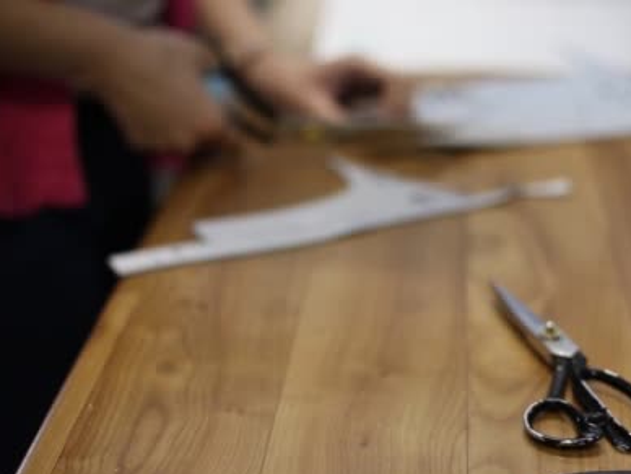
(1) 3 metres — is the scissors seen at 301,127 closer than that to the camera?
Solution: Yes
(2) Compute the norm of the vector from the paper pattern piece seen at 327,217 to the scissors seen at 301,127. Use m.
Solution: 0.23 metres
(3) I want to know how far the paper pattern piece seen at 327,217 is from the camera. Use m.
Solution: 1.48 metres
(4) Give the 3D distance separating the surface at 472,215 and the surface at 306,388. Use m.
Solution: 0.34 metres
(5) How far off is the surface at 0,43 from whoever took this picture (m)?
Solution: 1.43 metres
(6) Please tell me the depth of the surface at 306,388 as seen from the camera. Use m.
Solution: 1.24 metres
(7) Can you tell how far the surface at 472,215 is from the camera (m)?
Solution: 1.50 metres
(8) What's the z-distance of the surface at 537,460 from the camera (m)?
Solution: 1.17 metres
